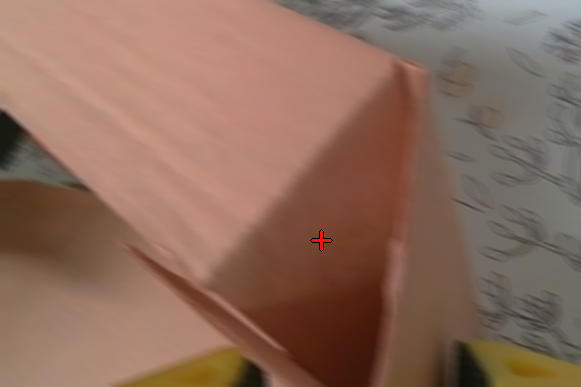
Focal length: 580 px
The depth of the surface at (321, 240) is 7.7 cm.
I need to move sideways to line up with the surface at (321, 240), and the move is 0.6 cm left.
